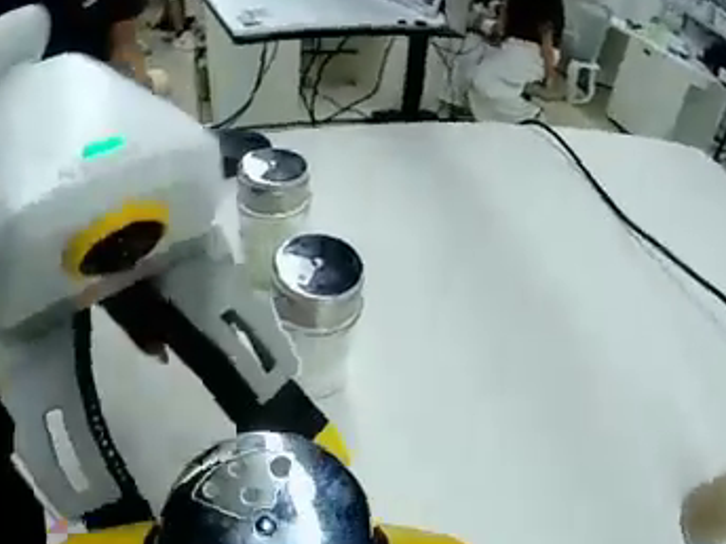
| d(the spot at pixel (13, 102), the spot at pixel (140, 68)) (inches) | 33 |
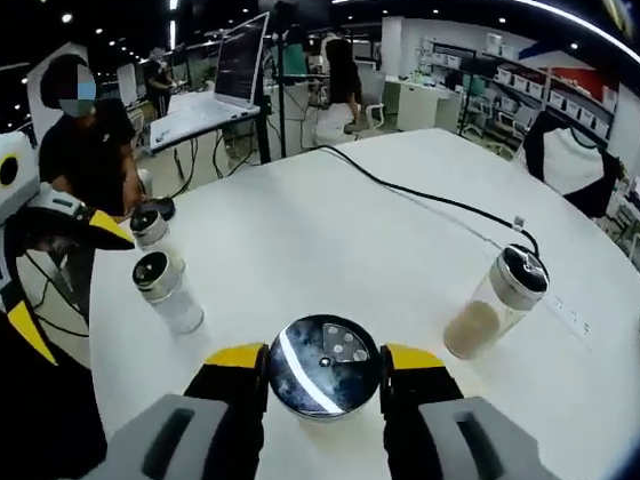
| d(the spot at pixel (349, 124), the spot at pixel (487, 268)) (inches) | 73 |
